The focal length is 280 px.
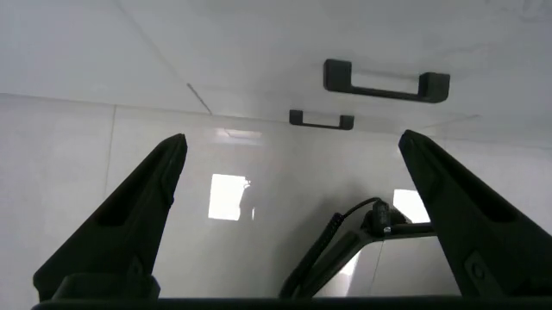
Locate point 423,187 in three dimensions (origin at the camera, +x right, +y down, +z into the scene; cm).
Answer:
(5.9, 1.2, 10.9)

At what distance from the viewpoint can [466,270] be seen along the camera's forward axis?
8.6 cm

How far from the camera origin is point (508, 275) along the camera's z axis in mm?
71

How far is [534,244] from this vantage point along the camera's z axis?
0.236 ft

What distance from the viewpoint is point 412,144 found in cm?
11.5

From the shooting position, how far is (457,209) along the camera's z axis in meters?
0.090

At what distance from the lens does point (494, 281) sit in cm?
7.6

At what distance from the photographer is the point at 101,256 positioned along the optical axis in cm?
7.0

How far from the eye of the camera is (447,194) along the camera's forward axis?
0.095 m

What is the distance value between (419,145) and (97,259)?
115 millimetres

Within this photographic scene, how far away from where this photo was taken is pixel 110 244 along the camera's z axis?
7.4 cm

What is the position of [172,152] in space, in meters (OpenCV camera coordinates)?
(-0.040, -0.002, 0.110)

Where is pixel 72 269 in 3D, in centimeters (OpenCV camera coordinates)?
(-4.9, 2.7, 6.8)
